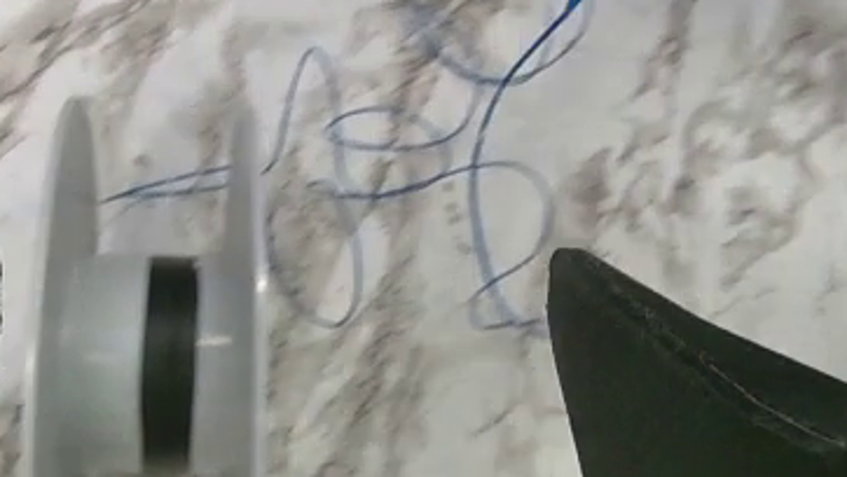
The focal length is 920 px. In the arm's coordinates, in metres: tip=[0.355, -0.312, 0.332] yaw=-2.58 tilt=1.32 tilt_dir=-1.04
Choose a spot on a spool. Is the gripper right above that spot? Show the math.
Spool: pixel (148, 342)
Spot straight below the gripper: (222, 434)
Error right in the picture ~ -0.026 m
Error up in the picture ~ 0.028 m
Picture right, in the arm's axes = (cos(yaw), sin(yaw)) = (cos(-2.58), sin(-2.58)) = (-0.846, -0.533)
Picture up, in the arm's axes = (-sin(yaw), cos(yaw)) = (0.533, -0.846)
Move = error right * picture right + error up * picture up = -0.026 * (-0.846, -0.533) + 0.028 * (0.533, -0.846) = (0.037, -0.010) m
Goal = tip + move = (0.355, -0.312) + (0.037, -0.010) = (0.392, -0.322) m
Length of the move = sqrt(0.037**2 + (-0.010)**2) = 0.038 m
Lined up (within 0.02 m)? 0.038 >= 0.02, so no
